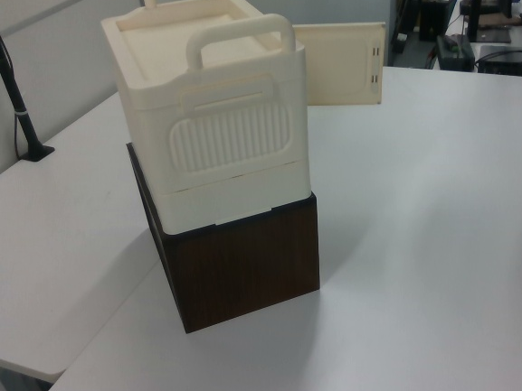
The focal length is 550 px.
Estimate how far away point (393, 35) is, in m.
1.09
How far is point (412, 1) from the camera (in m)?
0.96
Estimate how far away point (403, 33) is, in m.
1.01
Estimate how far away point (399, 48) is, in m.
1.03
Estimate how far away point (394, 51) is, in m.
1.04
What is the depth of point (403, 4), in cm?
100.6
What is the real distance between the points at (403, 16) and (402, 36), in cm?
4.5
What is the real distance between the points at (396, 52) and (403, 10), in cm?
7.6
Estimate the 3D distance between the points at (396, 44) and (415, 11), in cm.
7.3
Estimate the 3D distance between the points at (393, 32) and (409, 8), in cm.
11.8
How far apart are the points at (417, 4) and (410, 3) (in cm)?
1.3
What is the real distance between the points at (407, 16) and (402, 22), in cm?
1.3
